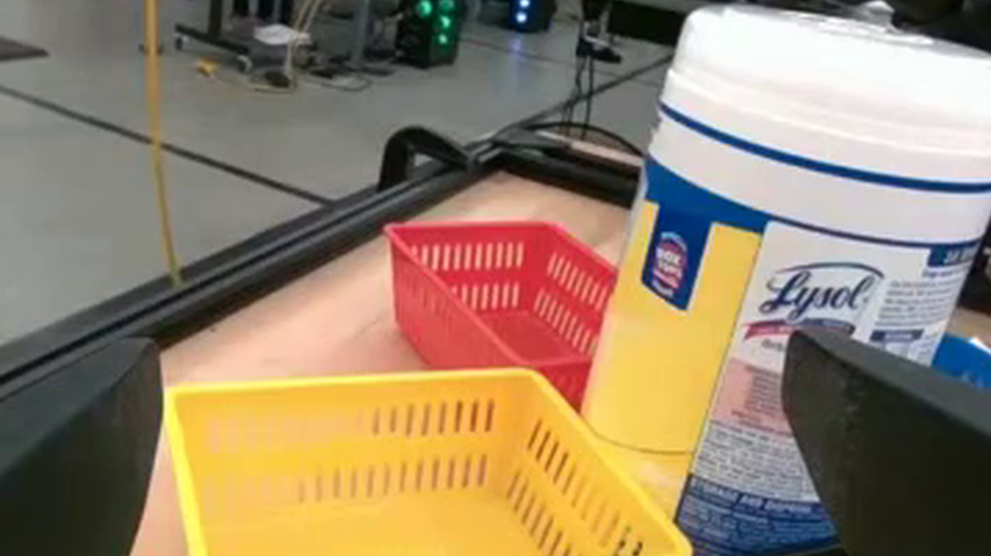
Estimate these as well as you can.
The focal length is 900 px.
What is the distance between the camera and the yellow tray located at (435,554)? around 33.7cm
Does pointing the jaws straight at the yellow tray located at (435,554) require an upward or a downward shift in the gripper camera image? down
